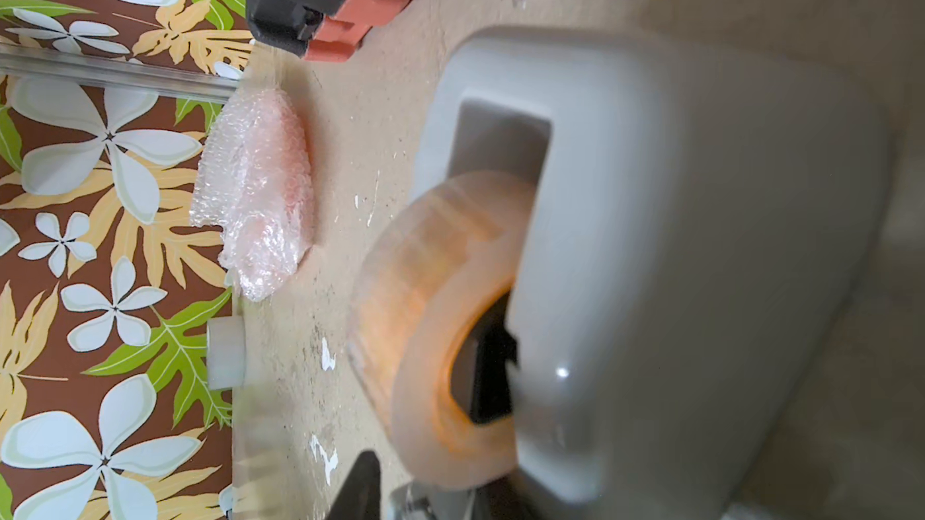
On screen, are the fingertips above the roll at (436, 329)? no
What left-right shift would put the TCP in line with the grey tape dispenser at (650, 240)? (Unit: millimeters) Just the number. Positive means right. 25
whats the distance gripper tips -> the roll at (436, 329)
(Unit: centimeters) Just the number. 5.0
